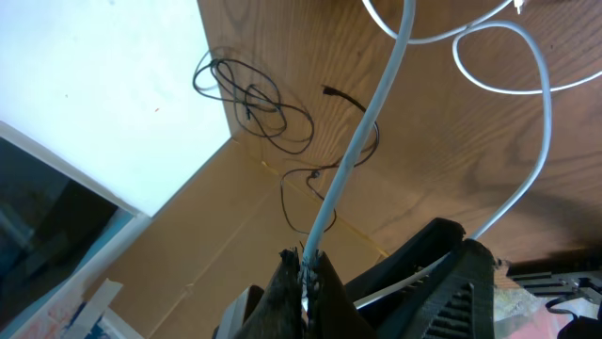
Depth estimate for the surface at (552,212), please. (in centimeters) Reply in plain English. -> Looking through the camera, the surface at (552,212) is about 39.8 centimeters away.
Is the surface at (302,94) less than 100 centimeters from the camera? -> Yes
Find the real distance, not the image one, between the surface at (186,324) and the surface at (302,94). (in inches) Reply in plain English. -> The 3D distance between the surface at (186,324) and the surface at (302,94) comes to 25.8 inches.
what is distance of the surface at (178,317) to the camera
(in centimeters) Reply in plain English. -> The camera is separated from the surface at (178,317) by 79.0 centimeters.
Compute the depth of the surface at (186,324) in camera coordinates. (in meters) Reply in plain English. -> The depth of the surface at (186,324) is 0.786 meters.
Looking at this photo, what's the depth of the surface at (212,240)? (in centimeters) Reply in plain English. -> The distance from the camera to the surface at (212,240) is 87.1 centimeters.
